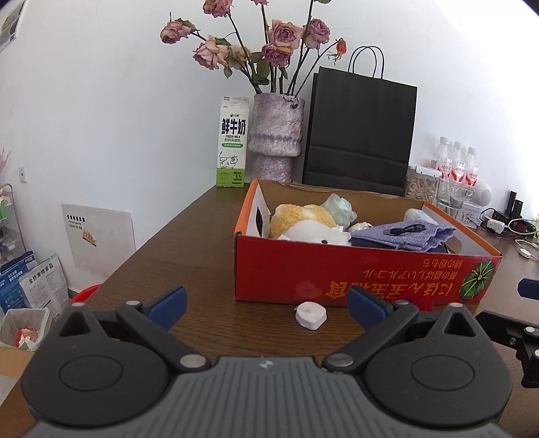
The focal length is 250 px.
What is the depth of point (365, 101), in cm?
51.6
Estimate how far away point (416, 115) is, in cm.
58.8
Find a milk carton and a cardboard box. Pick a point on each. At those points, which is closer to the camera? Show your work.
Milk carton: at (234, 108), depth ~ 56.6 cm
Cardboard box: at (272, 271), depth ~ 21.9 cm
Comparison: 21.9 < 56.6
Answer: cardboard box
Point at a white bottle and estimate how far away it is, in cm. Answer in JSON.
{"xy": [440, 160], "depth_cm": 58.3}
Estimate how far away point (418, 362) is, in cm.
5.1
